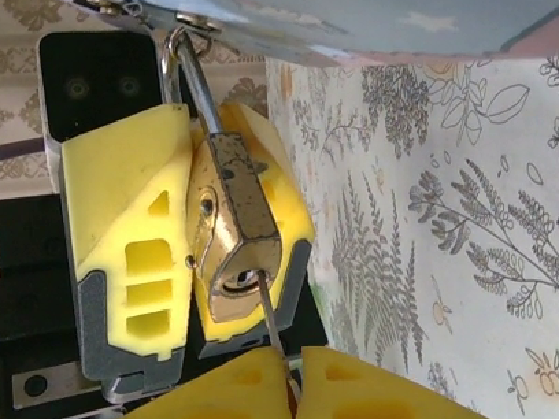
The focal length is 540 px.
> Estimate depth: the surface at 219,308.
A) 112 mm B) 76 mm
A) 112 mm
> camera to the surface at 329,256 distance pls
A) 96 mm B) 190 mm C) 747 mm D) 376 mm
D) 376 mm
> What's the camera depth reading for the surface at 51,288?
A) 109 mm B) 163 mm C) 245 mm D) 73 mm
B) 163 mm
> Tell me the distance from the viewpoint to the surface at 228,82.
A) 342 mm B) 1071 mm C) 732 mm D) 501 mm
C) 732 mm
> depth check: the surface at 429,397 vs the surface at 103,314, which is farther
A) the surface at 103,314 B) the surface at 429,397
A) the surface at 103,314
